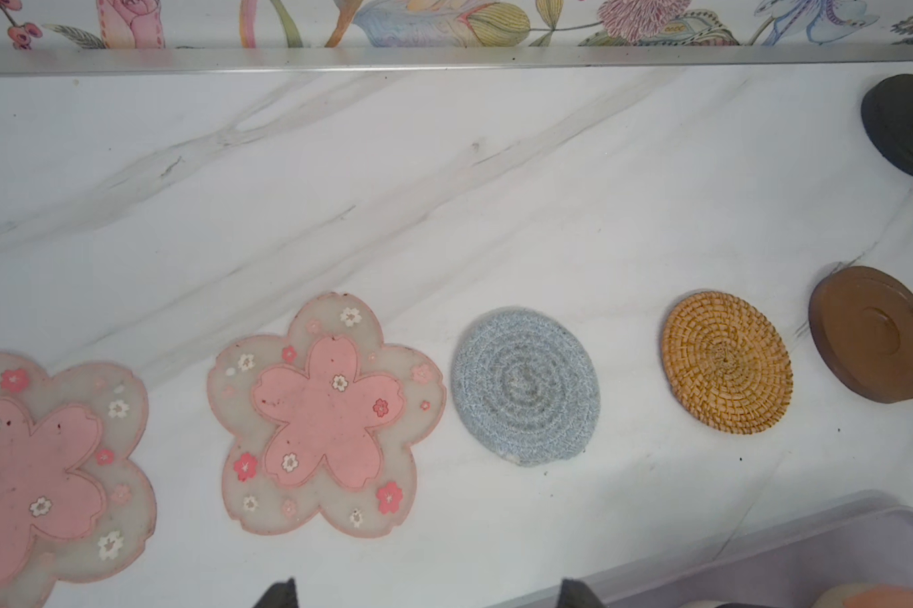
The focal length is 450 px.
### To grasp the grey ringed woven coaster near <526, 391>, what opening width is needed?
About 10.6 cm

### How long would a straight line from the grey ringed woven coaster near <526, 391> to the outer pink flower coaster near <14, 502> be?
About 31.6 cm

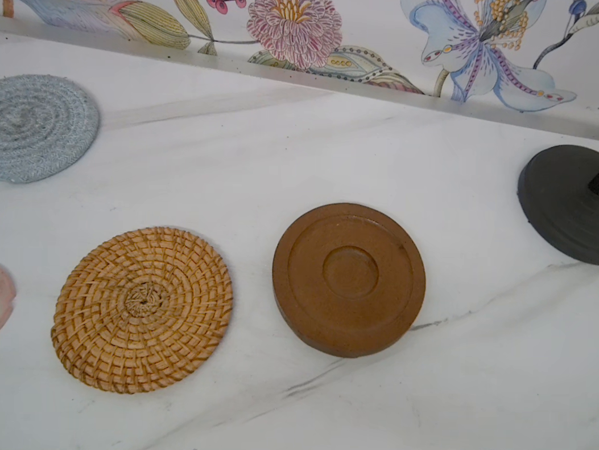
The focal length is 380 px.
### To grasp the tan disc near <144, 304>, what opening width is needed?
About 10.7 cm

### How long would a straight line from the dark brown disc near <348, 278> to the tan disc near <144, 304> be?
About 13.6 cm

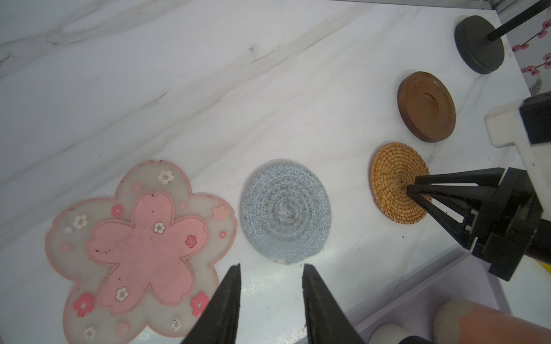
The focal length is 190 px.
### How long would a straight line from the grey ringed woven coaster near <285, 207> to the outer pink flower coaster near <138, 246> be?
About 14.5 cm

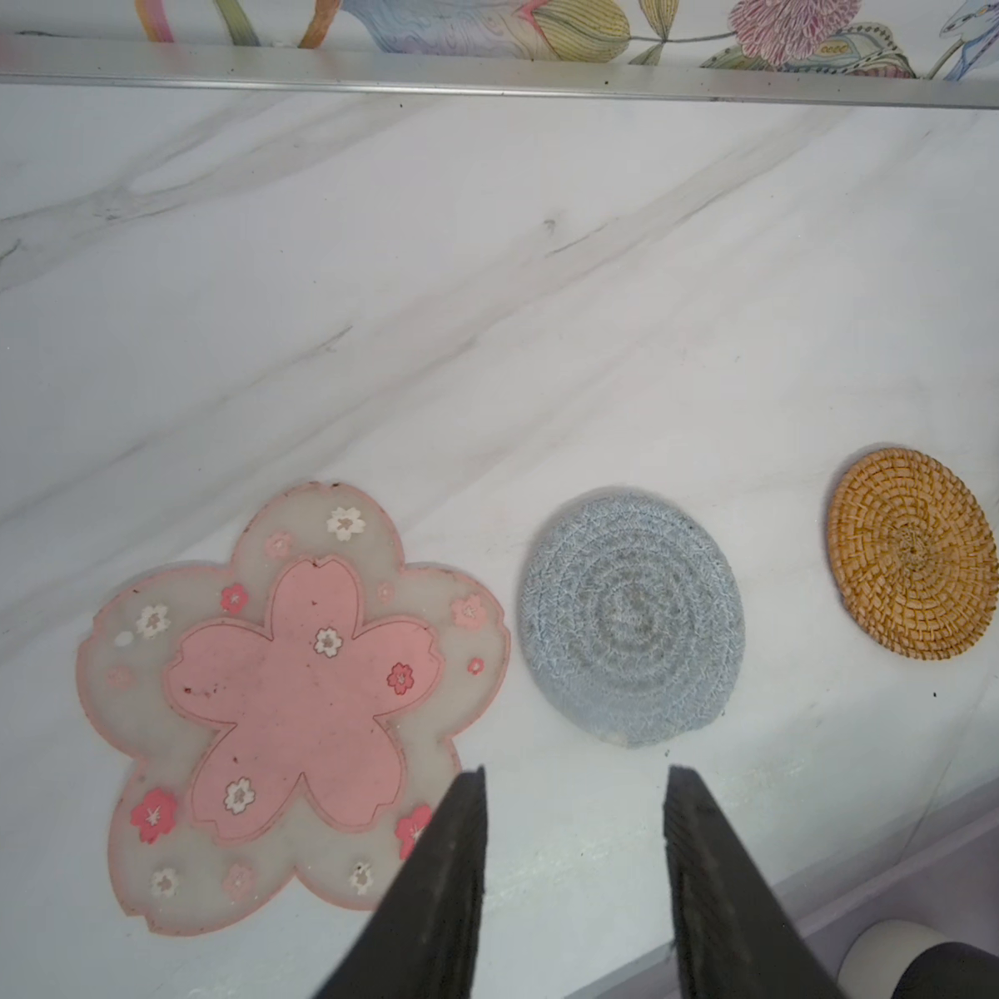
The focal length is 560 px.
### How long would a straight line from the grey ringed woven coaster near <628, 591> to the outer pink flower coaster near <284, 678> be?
About 14.4 cm

